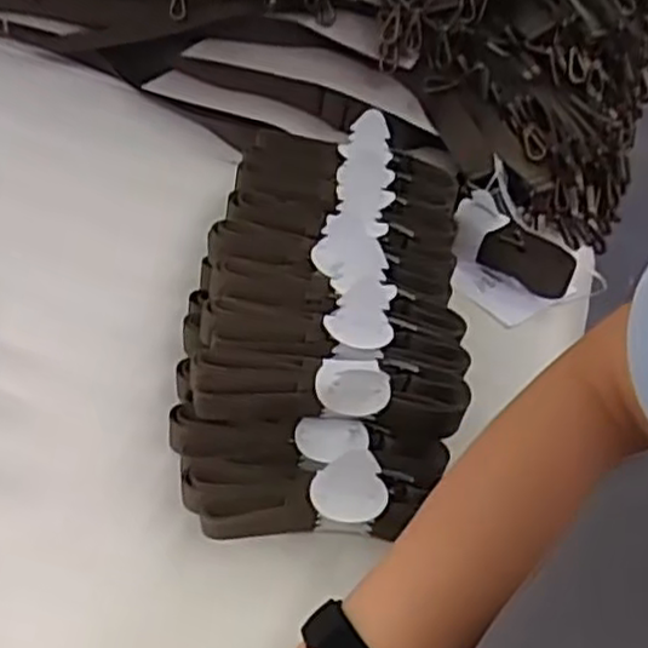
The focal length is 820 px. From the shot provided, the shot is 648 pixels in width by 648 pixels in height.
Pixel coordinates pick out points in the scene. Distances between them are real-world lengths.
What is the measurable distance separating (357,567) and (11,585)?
0.221 meters

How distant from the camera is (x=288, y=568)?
0.547m

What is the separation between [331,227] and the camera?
2.154 feet

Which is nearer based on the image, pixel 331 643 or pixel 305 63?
pixel 331 643

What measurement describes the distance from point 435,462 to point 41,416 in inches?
11.66

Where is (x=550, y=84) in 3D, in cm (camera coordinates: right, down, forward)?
(23.4, -24.8, 86.3)

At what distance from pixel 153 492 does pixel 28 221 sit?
34.6 centimetres

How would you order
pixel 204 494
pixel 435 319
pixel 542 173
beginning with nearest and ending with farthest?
pixel 204 494 < pixel 435 319 < pixel 542 173

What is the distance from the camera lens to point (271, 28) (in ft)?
2.995

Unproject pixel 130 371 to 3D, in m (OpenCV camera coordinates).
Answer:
(-0.156, 0.038, 0.659)

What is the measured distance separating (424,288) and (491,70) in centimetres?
30.3

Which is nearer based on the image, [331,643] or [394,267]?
[331,643]

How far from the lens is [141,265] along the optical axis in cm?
75.6

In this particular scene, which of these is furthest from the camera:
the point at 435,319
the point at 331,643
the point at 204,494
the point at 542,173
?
the point at 542,173

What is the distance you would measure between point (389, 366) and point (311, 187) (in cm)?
21.3

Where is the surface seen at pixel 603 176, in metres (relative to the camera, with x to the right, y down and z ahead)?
(0.292, -0.154, 0.872)

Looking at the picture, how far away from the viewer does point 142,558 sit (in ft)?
1.778

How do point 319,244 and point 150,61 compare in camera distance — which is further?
point 150,61

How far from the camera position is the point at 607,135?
860 millimetres

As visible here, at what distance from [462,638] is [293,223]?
15.20 inches

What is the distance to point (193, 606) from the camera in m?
0.524

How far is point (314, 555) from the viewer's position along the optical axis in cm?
55.4

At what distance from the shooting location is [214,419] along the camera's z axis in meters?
0.574
